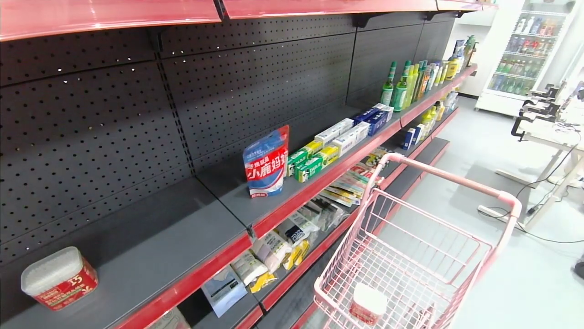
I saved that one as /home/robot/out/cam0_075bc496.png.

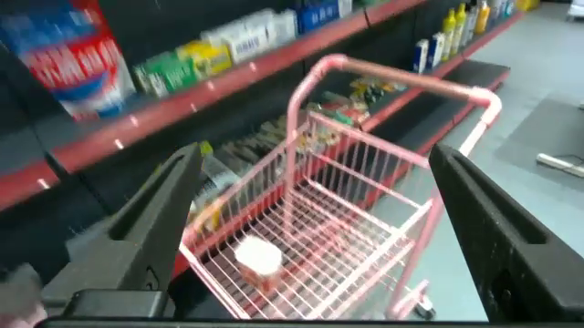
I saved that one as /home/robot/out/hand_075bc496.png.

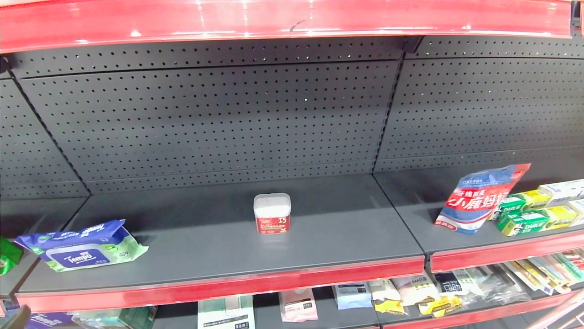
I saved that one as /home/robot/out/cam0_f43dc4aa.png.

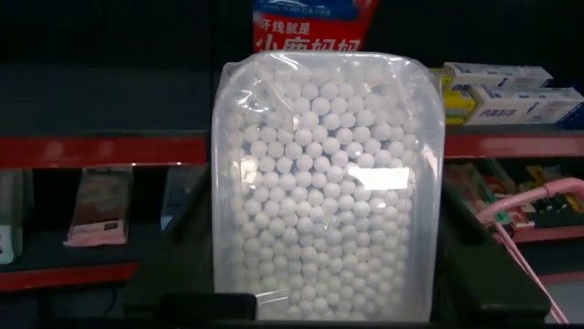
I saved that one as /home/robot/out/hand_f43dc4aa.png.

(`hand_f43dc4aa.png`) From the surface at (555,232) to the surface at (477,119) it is 77 cm.
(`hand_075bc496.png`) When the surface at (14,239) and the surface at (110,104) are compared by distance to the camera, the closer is the surface at (110,104).
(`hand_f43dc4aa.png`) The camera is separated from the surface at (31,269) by 64 cm.
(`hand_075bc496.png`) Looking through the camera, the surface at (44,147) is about 52 cm away.
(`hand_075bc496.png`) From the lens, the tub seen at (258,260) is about 59 cm away.
